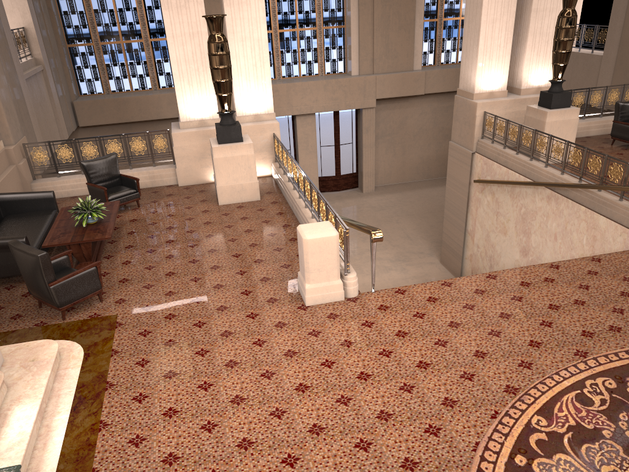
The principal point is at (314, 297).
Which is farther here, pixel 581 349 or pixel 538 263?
pixel 538 263

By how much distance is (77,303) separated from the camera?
6011 millimetres

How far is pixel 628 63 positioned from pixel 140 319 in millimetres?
13243

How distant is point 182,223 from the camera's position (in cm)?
839

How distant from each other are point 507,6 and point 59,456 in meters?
10.6

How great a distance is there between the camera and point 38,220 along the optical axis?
758cm

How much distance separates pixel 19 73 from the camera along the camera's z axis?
10.8m

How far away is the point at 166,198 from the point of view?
9.45m

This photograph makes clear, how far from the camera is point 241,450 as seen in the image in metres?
4.14

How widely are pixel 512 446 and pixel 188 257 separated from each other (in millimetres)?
4821

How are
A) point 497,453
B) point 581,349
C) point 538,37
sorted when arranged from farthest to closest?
point 538,37 > point 581,349 > point 497,453

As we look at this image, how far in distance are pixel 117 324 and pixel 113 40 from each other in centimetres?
1260

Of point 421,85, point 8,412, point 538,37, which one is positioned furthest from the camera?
point 421,85

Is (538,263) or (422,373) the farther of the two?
(538,263)

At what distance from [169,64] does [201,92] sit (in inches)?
291

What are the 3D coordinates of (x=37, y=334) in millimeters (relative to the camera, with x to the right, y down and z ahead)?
(-2942, 388, 5753)

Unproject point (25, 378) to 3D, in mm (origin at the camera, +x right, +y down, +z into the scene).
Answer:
(-2582, 715, 4834)

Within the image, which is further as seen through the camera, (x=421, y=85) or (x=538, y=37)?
(x=421, y=85)

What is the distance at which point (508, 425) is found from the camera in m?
4.24

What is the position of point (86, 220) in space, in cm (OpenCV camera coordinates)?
(-302, -103, 716)

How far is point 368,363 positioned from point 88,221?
4.49 metres

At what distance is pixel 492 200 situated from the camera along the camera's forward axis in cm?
1066

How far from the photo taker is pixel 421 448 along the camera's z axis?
406cm
